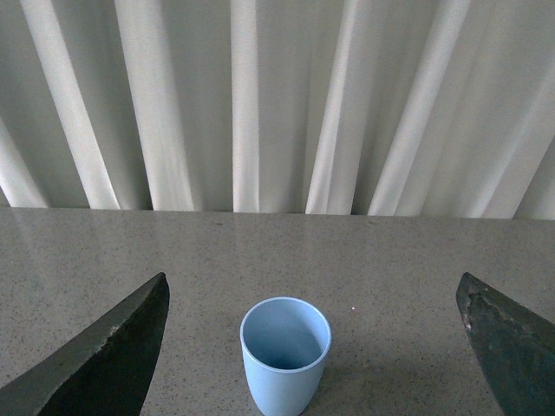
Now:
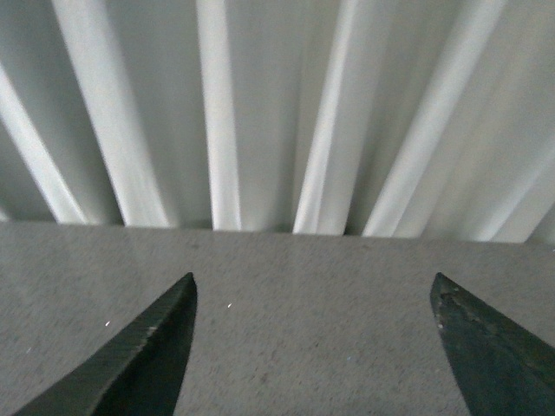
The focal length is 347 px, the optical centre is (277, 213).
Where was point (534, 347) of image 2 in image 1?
on the gripper
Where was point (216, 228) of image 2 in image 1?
[236, 209]
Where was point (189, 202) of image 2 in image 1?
[212, 188]
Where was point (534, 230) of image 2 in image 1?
[519, 207]
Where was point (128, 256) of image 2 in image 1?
[159, 232]
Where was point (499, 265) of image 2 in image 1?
[490, 235]
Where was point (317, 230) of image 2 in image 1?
[327, 210]
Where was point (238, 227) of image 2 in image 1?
[257, 208]
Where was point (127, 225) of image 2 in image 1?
[156, 208]
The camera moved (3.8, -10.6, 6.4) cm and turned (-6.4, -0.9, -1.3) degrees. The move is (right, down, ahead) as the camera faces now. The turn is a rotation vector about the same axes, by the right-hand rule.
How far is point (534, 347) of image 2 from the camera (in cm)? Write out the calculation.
In image 1: it moves with the camera, so can't triangulate
Estimated depth ≈ 6.9 cm
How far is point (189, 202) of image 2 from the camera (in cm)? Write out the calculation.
In image 1: (212, 188)
Lens distortion: small
With the camera's turn undone = (212, 188) rotated by (6.4, 0.9, 1.3) degrees = (218, 147)
Disparity in y = 147 - 202 = -55 px
Pixels from centre = 147 - 213 = -66 px
Depth = (focal length · move down - pixels from centre · move ahead) / disparity = (347 · (-10.6) - (-66) · 6.4) / (-55) = (-3678.2 - (-422.4)) / (-55) = -3255.8 / (-55) = 59.2 cm
